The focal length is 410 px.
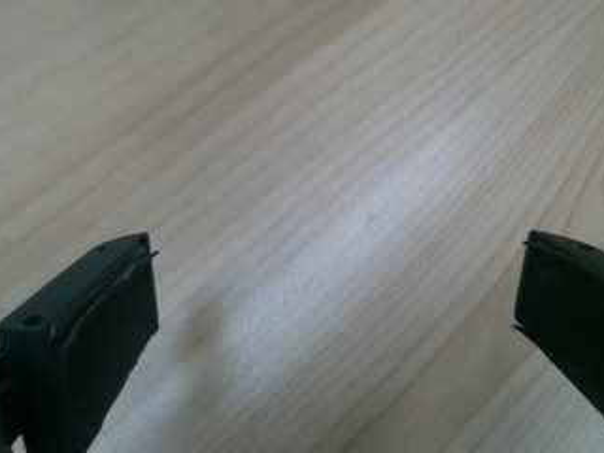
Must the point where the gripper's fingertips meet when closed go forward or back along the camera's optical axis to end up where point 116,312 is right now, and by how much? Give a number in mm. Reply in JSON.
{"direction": "back", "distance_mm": 39}

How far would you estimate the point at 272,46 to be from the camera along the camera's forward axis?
0.519ft

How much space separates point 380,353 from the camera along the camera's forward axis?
0.12 meters

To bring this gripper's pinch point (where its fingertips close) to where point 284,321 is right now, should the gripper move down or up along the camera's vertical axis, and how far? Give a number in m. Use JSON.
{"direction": "down", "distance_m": 0.021}

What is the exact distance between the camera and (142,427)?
4.36 inches

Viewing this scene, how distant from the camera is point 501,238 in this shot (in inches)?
5.11

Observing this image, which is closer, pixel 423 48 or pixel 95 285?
pixel 95 285

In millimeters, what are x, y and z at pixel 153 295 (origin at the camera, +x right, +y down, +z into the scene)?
(-33, 15, 91)

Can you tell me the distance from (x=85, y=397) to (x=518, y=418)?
107 mm

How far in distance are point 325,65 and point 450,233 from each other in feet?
0.25

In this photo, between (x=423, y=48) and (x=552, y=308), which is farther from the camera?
(x=423, y=48)

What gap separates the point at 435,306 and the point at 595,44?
0.403ft

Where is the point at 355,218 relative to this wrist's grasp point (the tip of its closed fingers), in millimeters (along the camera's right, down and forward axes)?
(11, -10, 19)

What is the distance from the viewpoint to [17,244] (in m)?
0.13

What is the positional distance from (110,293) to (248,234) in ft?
0.20

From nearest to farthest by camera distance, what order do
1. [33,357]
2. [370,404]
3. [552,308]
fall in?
1. [33,357]
2. [552,308]
3. [370,404]

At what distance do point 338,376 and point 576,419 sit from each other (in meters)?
0.06

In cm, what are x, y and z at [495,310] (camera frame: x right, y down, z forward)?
(5.7, 2.5, 12.2)

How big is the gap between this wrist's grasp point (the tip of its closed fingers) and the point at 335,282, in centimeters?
1.5

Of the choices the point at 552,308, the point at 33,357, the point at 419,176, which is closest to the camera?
the point at 33,357

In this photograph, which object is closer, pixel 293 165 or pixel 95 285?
pixel 95 285

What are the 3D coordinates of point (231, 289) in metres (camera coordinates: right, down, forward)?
(-0.022, 0.019, 0.124)

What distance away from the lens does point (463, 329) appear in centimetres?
12.0

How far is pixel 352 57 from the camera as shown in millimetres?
156

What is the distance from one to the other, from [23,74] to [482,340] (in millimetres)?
187

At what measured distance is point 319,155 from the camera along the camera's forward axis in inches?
5.54

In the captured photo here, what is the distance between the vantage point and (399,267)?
0.13m
